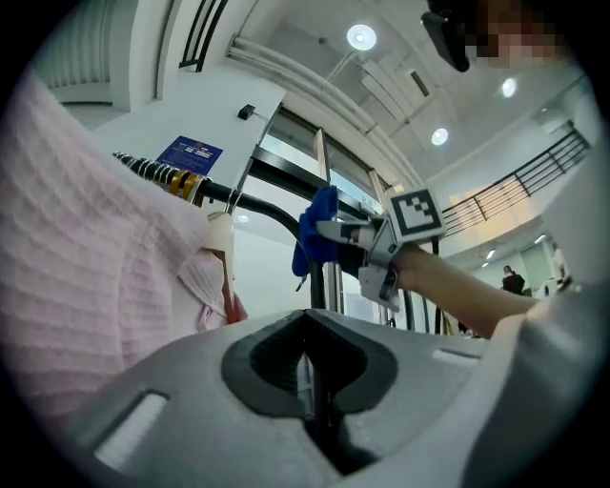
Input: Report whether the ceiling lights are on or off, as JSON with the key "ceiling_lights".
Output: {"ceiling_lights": "on"}
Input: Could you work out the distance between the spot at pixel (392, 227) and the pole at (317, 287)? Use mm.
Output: 141 mm
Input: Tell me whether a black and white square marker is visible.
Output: Yes, one is visible.
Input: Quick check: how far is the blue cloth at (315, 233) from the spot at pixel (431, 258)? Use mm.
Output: 171 mm
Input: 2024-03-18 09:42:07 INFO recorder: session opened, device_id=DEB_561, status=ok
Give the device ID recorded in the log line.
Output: DEB_561
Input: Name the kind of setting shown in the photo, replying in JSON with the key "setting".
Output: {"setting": "indoor room with a high ceiling"}
